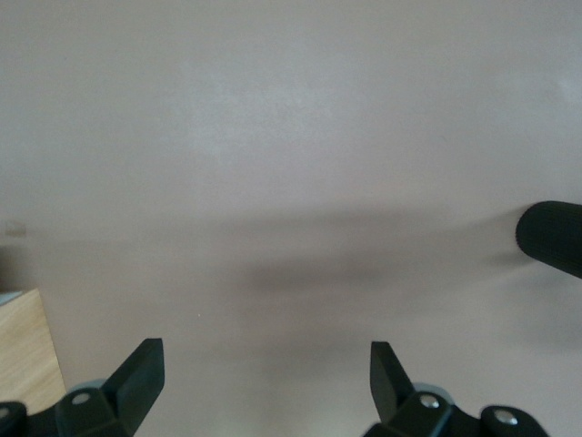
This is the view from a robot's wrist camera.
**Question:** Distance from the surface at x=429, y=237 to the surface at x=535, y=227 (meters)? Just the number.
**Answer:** 0.147

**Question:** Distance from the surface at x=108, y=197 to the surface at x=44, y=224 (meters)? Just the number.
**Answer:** 0.108

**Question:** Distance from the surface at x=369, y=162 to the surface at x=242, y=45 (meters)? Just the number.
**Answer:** 0.244

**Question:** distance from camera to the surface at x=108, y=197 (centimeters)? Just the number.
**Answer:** 51.8

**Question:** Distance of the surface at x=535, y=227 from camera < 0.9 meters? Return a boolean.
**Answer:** True

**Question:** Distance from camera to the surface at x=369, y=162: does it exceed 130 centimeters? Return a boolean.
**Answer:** False

